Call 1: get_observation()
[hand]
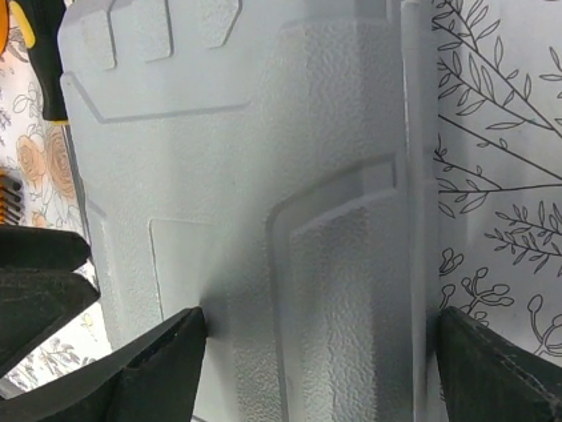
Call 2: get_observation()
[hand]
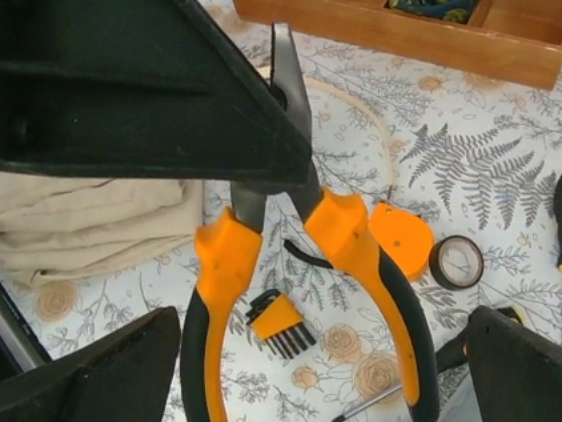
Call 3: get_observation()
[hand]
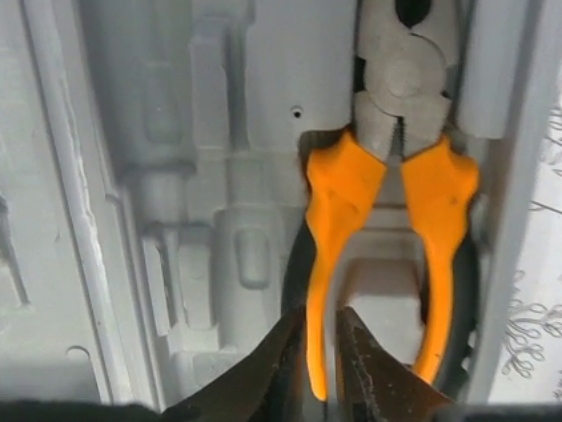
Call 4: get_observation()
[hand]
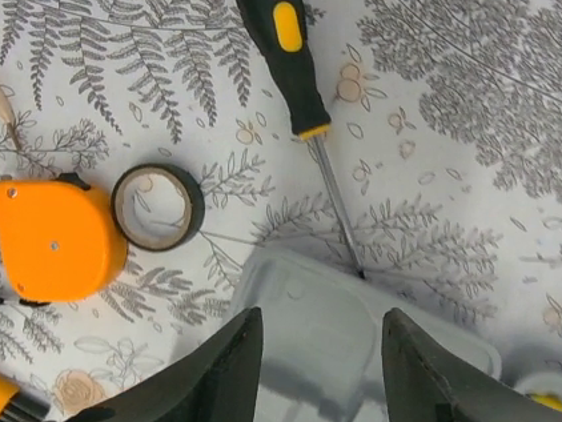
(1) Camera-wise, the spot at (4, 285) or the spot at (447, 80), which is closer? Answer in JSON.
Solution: {"result": "spot at (447, 80)"}
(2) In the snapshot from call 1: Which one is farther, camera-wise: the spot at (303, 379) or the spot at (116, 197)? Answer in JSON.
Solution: {"result": "spot at (116, 197)"}
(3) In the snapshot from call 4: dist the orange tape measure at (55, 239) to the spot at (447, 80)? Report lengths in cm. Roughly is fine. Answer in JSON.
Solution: {"result_cm": 19}
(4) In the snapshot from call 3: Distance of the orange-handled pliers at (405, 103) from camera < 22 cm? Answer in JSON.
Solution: {"result": true}
